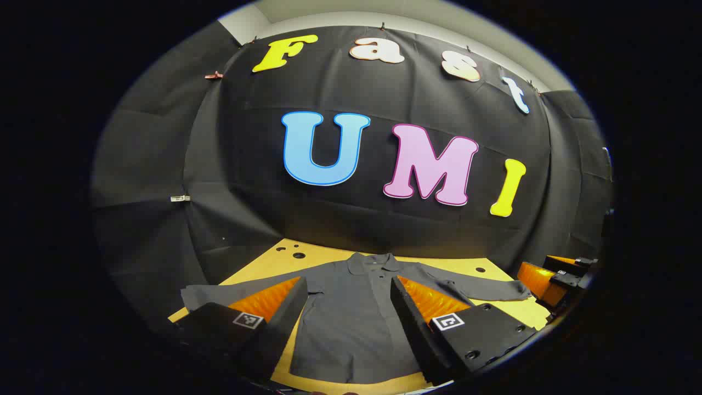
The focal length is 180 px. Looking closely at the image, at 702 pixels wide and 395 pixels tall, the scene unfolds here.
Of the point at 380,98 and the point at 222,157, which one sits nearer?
the point at 380,98

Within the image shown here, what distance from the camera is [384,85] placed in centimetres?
51.5

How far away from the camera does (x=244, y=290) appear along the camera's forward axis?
0.388 metres

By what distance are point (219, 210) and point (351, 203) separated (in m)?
0.638

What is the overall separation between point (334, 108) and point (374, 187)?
369 millimetres

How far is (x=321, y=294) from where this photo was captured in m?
0.443

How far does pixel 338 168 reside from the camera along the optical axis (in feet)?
2.019

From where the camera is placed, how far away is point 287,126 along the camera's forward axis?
0.595 meters

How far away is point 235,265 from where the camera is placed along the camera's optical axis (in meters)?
0.721

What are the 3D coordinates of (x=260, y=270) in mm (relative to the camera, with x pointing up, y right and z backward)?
(-285, -324, -530)

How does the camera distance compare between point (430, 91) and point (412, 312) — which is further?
point (430, 91)

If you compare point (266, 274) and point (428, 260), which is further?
point (428, 260)

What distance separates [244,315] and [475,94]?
90.9 cm

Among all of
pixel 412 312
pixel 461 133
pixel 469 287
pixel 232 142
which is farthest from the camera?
pixel 232 142

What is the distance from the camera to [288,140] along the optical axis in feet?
2.000

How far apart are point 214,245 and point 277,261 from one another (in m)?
0.386

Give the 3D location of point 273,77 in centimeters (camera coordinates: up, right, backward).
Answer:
(63.3, -34.7, -54.0)

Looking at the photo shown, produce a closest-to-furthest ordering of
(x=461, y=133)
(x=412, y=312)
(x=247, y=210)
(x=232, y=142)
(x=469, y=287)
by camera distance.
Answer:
(x=412, y=312)
(x=469, y=287)
(x=461, y=133)
(x=232, y=142)
(x=247, y=210)

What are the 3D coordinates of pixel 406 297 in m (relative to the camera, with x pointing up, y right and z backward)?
(-0.085, 0.043, -0.112)

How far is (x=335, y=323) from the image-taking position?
32.4 cm

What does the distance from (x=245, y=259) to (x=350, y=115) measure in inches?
35.94

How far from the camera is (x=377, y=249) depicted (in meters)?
0.737

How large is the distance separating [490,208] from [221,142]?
1267mm
